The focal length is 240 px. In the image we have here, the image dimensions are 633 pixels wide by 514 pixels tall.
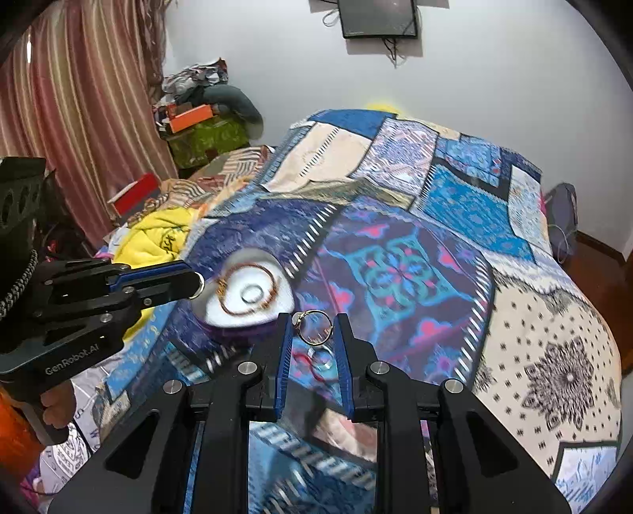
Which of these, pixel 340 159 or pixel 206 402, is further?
pixel 340 159

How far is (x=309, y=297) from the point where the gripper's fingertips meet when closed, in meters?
0.116

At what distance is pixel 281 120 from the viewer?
4.895ft

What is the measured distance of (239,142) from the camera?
63.11 inches

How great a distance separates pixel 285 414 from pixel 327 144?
604mm

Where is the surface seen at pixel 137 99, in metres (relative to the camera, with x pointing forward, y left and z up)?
(1.173, 1.280, 1.207)

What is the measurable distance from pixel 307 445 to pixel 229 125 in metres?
1.787

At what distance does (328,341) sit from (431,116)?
137.1 centimetres

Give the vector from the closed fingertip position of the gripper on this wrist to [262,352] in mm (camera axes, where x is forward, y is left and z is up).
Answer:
(-39, 19, 1)

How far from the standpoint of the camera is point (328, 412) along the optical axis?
0.544 feet

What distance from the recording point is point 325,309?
23.3cm

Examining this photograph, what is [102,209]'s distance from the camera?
3.993 feet

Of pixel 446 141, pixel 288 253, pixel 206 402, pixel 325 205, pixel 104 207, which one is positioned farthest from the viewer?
pixel 104 207

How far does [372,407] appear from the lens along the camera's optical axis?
0.213 ft

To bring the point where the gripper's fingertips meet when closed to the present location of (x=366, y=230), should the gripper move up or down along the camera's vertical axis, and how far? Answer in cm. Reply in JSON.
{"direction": "up", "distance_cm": 7.2}

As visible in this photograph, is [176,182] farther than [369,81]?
No

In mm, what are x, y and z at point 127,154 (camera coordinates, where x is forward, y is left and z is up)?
(1306, 1338, 792)

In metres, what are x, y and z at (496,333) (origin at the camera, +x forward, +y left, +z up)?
(0.177, -0.181, -0.069)

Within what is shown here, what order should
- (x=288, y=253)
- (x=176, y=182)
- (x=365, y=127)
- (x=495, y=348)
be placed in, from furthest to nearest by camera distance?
(x=176, y=182)
(x=365, y=127)
(x=288, y=253)
(x=495, y=348)

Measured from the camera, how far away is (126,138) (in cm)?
123.9

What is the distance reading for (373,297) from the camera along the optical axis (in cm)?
22.6

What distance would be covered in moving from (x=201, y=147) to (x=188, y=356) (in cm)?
154.5

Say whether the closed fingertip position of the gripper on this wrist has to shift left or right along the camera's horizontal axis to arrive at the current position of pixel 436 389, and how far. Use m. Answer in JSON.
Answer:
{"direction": "right", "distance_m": 0.043}

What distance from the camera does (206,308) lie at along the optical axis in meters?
0.219

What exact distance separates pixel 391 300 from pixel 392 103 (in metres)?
1.331

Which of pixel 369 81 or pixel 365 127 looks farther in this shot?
pixel 369 81

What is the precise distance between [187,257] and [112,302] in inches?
10.75
